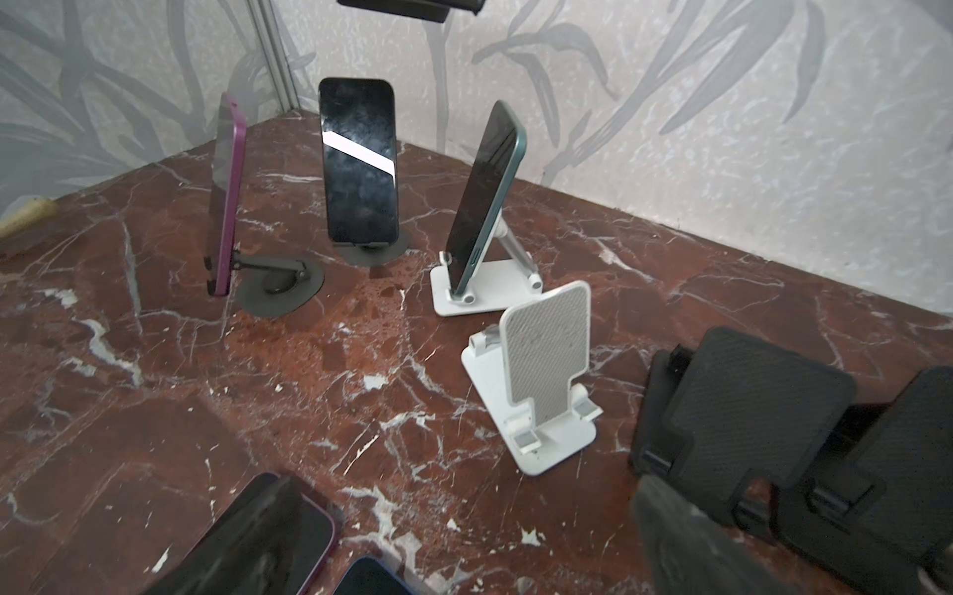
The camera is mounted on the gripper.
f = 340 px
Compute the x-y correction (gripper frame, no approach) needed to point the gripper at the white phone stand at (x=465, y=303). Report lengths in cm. Move the gripper 0.3cm to the left and 5.9cm down.
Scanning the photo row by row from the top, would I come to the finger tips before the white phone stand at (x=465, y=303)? No.
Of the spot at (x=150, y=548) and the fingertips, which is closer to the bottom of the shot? The spot at (x=150, y=548) is nearer the bottom of the shot than the fingertips.
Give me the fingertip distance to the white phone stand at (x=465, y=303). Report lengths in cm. Around 23.1cm to the white phone stand at (x=465, y=303).
